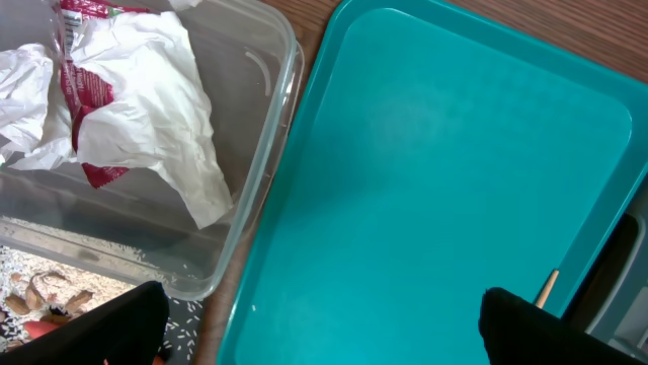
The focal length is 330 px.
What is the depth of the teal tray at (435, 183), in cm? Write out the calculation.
True size ≈ 30.0 cm
Edges: (280, 165), (587, 271)
Size in pixels = √((587 − 280)² + (271 − 165)²) = 325 px
Distance from the camera = focal length × true size ÷ size in pixels = 330 × 30.0 ÷ 325 = 30.5 cm
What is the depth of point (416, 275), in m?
0.32
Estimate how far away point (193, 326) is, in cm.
32.8
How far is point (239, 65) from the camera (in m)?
0.28
